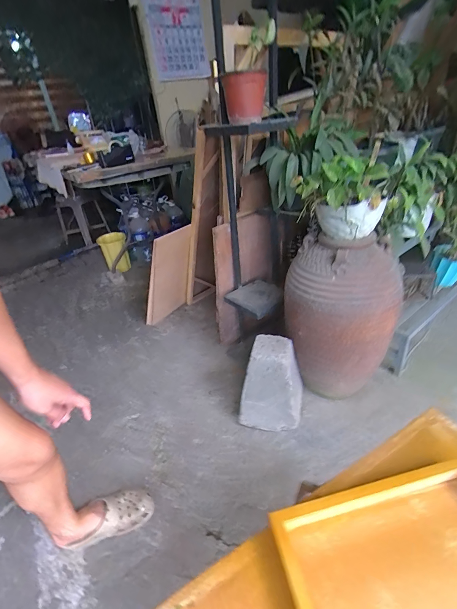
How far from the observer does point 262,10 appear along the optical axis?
84.4cm

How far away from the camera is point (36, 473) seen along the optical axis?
1.962 feet

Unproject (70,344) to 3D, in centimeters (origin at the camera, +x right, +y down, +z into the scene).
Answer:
(-83.3, 21.4, 161.5)

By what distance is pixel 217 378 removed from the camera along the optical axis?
132.6cm

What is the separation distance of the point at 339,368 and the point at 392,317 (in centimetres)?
22.7

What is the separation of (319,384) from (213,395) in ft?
1.37

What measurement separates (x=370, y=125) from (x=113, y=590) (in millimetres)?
1893

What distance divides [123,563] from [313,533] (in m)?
0.65

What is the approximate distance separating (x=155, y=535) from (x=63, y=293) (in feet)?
5.61

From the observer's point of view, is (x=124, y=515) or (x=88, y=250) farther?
(x=88, y=250)

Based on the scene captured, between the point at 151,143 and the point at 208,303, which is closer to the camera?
the point at 208,303

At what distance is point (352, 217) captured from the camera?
0.86 metres

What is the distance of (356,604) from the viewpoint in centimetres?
37.4

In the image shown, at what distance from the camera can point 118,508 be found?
0.86 m

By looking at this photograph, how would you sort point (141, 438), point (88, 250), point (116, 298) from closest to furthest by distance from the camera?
point (141, 438)
point (116, 298)
point (88, 250)

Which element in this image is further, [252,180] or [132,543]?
[252,180]

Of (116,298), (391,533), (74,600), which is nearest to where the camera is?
(391,533)

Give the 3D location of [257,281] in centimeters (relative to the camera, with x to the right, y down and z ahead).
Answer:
(12.6, -10.1, 134.7)

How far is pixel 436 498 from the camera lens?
0.47m

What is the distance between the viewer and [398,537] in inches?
16.91

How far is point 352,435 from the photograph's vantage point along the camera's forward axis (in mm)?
1038

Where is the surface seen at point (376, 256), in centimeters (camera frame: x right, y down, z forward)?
(44.0, -14.2, 90.7)

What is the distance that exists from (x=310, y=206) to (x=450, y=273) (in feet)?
2.89
